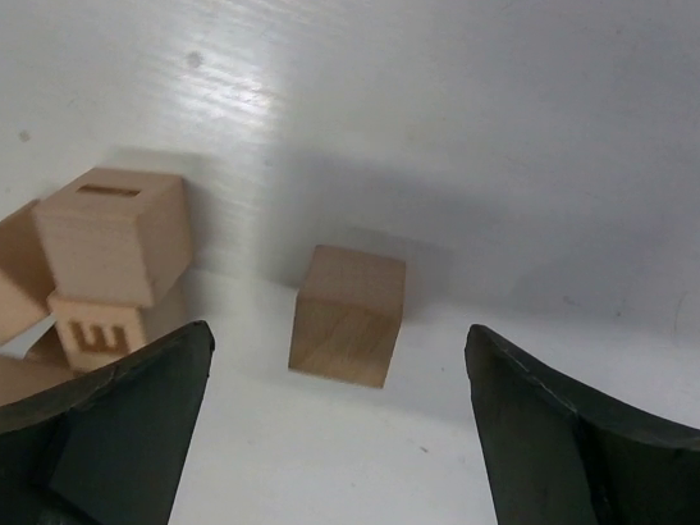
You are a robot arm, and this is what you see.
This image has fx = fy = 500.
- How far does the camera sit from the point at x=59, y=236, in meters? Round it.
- Its depth is about 0.14 meters.
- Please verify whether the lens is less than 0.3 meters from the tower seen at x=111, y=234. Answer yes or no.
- Yes.
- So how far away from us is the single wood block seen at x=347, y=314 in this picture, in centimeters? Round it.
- 14 centimeters or so.
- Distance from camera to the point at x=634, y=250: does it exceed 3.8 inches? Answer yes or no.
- Yes.
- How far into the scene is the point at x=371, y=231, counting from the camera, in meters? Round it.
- Depth: 0.16 meters.
